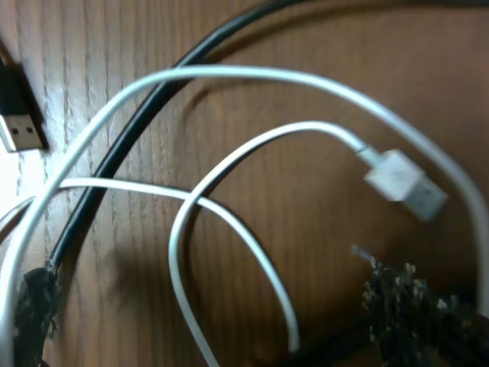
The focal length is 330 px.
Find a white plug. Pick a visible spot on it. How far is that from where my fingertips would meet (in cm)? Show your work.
Where the fingertips would meet: pixel (203, 303), depth: about 9.5 cm
White plug: pixel (397, 178), depth: about 11.8 cm
Ahead = object depth - fingertip depth = 11.8 - 9.5 = 2.3 cm
Right of the fingertips: about 7.0 cm
Down from the fingertips: about -3.6 cm
Straight-line distance = sqrt(ahead^2 + right^2 + down^2) = sqrt(2.3^2 + 7.0^2 + (-3.6)^2) = 8.2 cm
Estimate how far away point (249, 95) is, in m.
0.120
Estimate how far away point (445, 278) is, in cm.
12.2
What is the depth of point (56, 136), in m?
0.122
